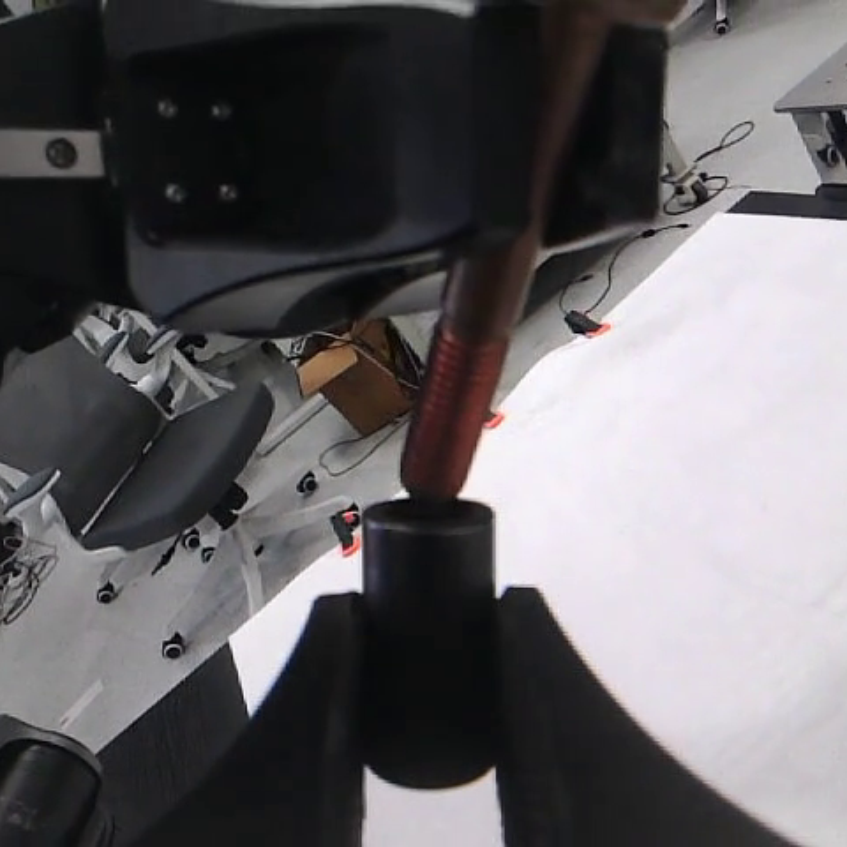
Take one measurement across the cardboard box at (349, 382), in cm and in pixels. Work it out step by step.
Physical span ≈ 31.2 cm
Edges: (303, 396), (403, 367)
Span in pixels = √((403 − 303)² + (396 − 367)²) = 104 px
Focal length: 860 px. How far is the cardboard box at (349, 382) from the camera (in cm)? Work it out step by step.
Distance from the camera = focal length × physical span ÷ span in pixels = 860 × 31.2 ÷ 104 = 258.0 cm
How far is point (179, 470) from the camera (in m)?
2.18
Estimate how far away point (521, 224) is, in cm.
9.8
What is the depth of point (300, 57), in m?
0.11
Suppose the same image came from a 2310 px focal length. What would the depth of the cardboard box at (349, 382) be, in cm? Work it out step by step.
Distance from the camera = focal length × physical span ÷ span in pixels = 2310 × 31.2 ÷ 104 = 693.0 cm
